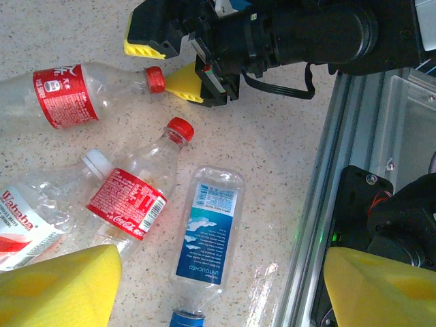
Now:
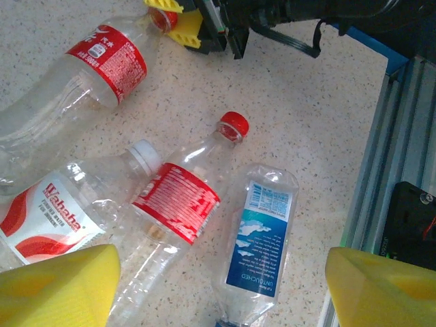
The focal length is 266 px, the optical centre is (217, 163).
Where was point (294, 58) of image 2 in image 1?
hidden
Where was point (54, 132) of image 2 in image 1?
[19, 148]
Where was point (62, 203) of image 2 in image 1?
[16, 206]
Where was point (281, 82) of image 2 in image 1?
hidden
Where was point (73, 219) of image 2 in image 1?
[25, 220]
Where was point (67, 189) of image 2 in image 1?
[21, 194]
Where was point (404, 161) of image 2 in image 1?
[352, 146]
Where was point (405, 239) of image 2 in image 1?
[352, 219]
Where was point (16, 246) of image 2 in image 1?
out of view
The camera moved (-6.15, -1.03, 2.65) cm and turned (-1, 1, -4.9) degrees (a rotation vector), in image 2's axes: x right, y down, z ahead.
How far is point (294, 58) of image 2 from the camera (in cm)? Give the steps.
Same point in image 1: hidden, so can't triangulate
Depth ≈ 35.1 cm
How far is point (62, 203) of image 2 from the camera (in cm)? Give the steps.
Same point in image 1: (16, 206)
Lens distortion: small
Without the rotation = (16, 206) rotated by (1, -1, 4.9) degrees = (6, 184)
Disparity in x = 6 − 62 = -56 px
Pixels from centre = 6 − 217 = -211 px
Depth = (focal length × move right − pixels from centre × move ahead) / disparity = (266 × (-6.15) − (-211) × 2.65) / (-56) = (-1635.9 − (-559.15)) / (-56) = -1076.75 / (-56) = 19.2 cm
